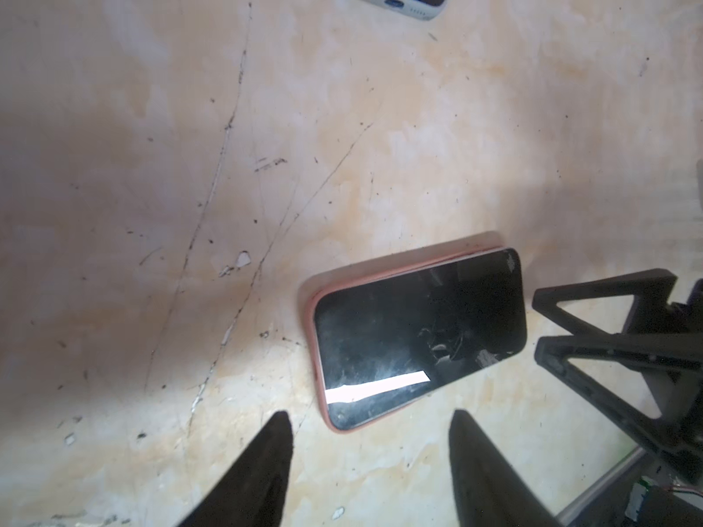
[INFO] the phone @ x=409, y=328 span across (m): 0.074
